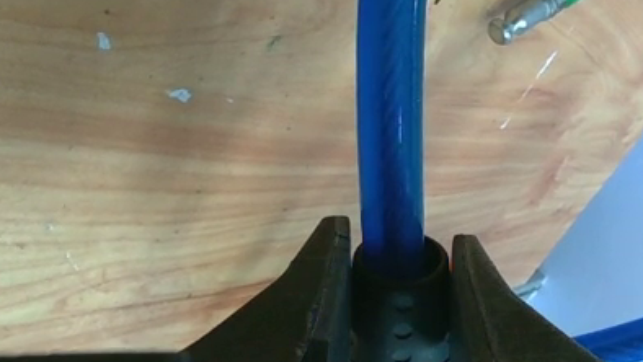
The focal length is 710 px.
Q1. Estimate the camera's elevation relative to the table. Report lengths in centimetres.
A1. 10.5

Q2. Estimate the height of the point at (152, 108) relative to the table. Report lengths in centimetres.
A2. 0.0

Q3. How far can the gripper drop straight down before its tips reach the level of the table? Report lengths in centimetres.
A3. 5.7

